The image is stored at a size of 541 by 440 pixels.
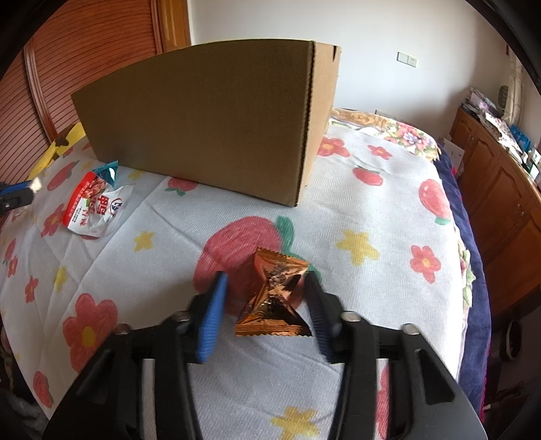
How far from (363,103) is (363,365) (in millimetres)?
1936

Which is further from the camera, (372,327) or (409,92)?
(409,92)

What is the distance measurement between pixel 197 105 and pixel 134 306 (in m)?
0.141

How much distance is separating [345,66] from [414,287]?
182.6cm

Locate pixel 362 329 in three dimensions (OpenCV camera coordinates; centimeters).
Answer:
(3.7, 4.1, 6.7)

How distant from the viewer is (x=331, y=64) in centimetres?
13.4

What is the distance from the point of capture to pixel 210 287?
3.95 inches

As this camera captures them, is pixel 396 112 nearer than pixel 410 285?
No

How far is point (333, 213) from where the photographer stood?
16.2 cm

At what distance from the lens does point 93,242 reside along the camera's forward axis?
14.2cm

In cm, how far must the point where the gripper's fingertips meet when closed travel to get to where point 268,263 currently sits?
2.0

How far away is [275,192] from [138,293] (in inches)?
4.93

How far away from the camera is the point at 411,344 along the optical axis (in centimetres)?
5.5

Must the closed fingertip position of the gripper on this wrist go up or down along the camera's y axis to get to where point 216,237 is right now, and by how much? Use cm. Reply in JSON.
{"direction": "up", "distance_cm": 2.7}

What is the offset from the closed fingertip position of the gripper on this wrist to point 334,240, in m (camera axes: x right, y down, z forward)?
(0.049, -0.025, 0.016)

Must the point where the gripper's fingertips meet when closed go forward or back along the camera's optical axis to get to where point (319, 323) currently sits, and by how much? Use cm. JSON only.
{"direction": "back", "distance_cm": 4.4}

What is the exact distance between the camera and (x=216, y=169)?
0.162 meters

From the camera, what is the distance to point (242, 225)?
0.155 m

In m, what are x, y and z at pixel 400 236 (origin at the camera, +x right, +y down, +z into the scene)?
(0.112, 0.010, 0.146)

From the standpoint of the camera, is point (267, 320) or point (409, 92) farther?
point (409, 92)

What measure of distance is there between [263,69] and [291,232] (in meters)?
0.109

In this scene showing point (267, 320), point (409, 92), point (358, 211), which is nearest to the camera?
point (267, 320)

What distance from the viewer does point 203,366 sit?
0.092 m

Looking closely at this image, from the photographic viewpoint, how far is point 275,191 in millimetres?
157

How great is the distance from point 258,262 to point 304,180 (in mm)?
78

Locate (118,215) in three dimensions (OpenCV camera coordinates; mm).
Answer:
(-135, -8, 157)

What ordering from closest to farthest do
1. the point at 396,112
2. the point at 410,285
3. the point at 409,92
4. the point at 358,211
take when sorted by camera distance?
the point at 410,285 → the point at 358,211 → the point at 409,92 → the point at 396,112
